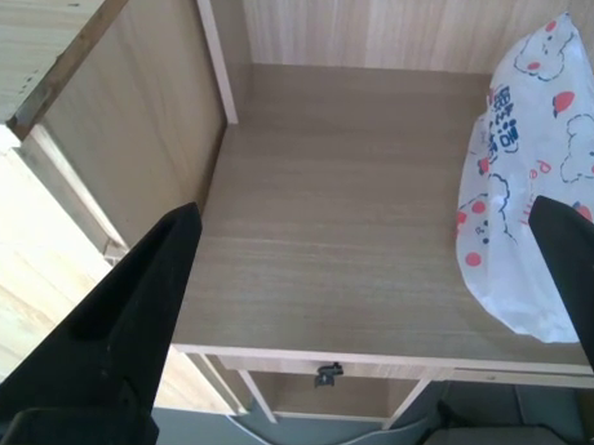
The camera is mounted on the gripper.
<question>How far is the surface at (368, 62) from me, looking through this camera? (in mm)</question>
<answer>687</answer>
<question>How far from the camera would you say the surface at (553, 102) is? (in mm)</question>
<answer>436</answer>
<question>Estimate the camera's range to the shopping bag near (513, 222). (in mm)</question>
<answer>433</answer>
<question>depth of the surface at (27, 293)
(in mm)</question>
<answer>487</answer>
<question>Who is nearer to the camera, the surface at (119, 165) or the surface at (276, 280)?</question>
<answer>surface at (119, 165)</answer>
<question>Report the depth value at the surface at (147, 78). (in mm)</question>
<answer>412</answer>
